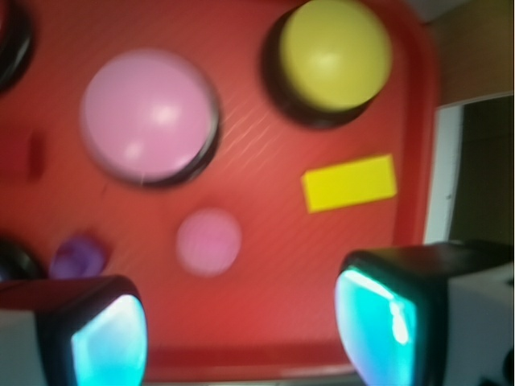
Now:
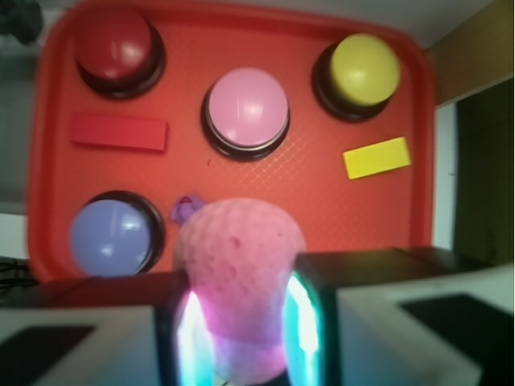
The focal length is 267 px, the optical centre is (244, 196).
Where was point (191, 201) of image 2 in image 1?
[71, 253]
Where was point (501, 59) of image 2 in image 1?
out of view
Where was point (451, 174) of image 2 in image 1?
[448, 196]
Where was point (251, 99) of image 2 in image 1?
[150, 99]
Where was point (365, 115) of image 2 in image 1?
[339, 120]
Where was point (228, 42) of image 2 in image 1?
[132, 4]
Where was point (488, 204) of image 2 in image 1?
[489, 237]
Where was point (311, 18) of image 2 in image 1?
out of view
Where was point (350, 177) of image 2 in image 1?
[311, 209]
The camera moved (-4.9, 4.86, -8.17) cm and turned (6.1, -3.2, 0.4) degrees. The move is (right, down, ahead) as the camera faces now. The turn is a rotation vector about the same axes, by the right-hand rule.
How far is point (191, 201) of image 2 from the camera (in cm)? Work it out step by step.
Match in image 1: (71, 253)
Lens distortion: too large to triangulate
Depth by eye ≈ 24.0 cm
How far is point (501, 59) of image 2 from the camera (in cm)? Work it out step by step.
Match in image 1: out of view, so can't triangulate
Depth by eye ≈ 19.4 cm
